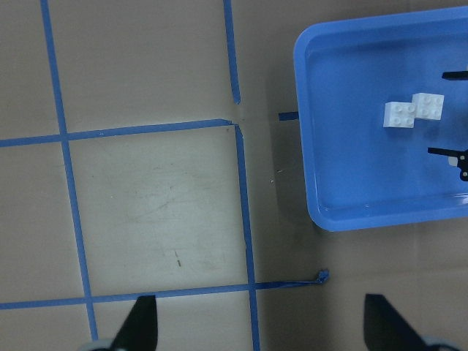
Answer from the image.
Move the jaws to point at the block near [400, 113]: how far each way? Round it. 0.20 m to the right; 0.11 m up
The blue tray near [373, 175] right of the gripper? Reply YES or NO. YES
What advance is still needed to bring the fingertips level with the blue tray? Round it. Around 0.32 m
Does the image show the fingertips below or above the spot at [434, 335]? Above
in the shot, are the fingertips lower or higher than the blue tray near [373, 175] Lower
